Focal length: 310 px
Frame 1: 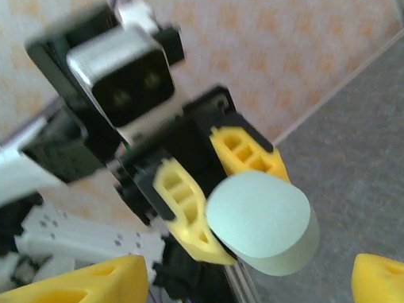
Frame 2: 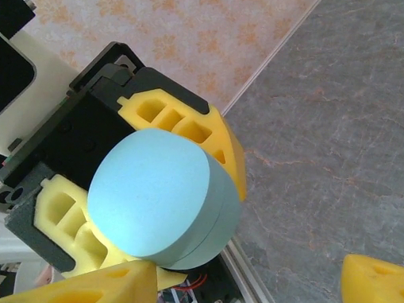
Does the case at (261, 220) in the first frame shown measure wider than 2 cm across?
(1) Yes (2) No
1
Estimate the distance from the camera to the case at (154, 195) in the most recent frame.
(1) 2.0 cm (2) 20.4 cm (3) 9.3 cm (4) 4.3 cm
3
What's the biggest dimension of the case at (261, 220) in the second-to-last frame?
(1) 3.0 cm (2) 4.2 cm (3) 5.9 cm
3
